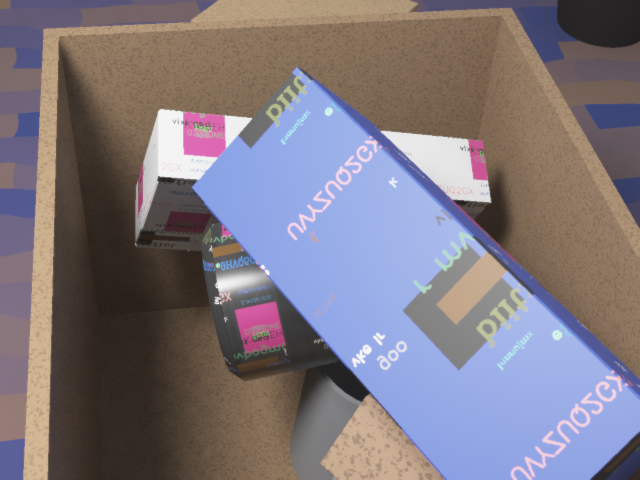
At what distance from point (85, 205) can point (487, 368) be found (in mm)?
335

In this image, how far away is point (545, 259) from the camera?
545mm

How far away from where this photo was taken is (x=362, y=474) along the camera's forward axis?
443 mm

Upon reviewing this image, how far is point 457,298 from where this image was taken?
0.374 meters

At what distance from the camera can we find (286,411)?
64.0cm

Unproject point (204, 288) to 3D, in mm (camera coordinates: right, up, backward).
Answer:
(-77, -32, -690)

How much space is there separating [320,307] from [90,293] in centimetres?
27.0

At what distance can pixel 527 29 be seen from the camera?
0.992 m

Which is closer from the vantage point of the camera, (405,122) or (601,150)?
(405,122)

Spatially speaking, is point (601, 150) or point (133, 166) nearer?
point (133, 166)

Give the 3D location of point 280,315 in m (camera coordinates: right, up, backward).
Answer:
(-0.019, -0.036, -0.486)

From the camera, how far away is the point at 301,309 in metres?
0.401

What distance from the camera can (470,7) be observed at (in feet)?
3.336

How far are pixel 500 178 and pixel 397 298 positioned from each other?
0.240 m

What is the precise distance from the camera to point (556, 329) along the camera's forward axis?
0.356m

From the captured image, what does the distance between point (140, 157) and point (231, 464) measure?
189 millimetres

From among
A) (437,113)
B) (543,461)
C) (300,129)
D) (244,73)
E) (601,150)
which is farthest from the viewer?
(601,150)

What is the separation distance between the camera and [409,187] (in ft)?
1.284

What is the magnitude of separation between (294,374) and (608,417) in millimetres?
339

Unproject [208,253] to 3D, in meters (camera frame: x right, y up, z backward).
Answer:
(-0.054, -0.007, -0.498)

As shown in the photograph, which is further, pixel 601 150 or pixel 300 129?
pixel 601 150

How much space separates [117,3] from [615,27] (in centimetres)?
47.1

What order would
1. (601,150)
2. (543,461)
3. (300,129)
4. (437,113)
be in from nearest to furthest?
(543,461)
(300,129)
(437,113)
(601,150)
